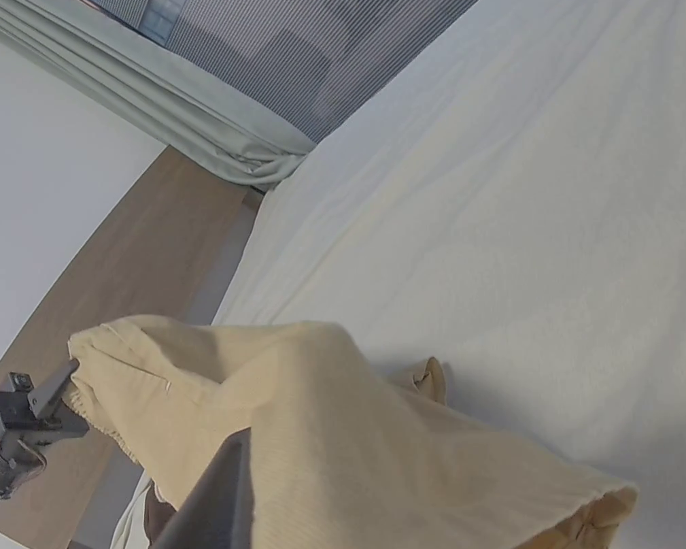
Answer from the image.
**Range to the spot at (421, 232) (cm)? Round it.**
50

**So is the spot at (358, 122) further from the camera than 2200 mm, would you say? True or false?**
false

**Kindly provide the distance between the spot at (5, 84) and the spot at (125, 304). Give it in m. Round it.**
1.08

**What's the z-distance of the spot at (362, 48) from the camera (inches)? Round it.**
44

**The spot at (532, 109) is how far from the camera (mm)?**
435

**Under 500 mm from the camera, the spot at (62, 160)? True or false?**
false

